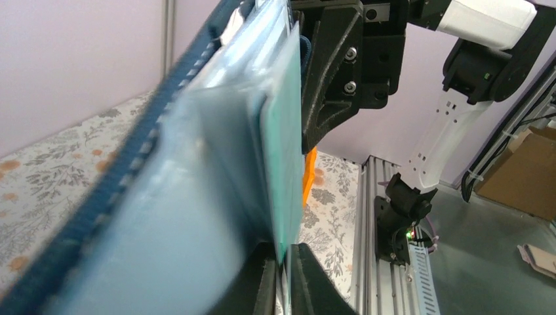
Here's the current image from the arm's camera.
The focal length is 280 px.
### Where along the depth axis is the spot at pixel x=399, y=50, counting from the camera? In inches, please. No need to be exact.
approx. 7 inches

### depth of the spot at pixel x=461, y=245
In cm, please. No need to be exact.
approx. 67 centimeters

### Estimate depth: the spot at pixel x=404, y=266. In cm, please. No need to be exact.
approx. 57 centimeters

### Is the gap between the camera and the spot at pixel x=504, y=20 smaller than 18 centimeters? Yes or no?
no

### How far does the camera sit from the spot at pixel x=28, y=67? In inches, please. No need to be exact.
approx. 21 inches

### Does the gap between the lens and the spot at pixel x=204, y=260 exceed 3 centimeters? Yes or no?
yes

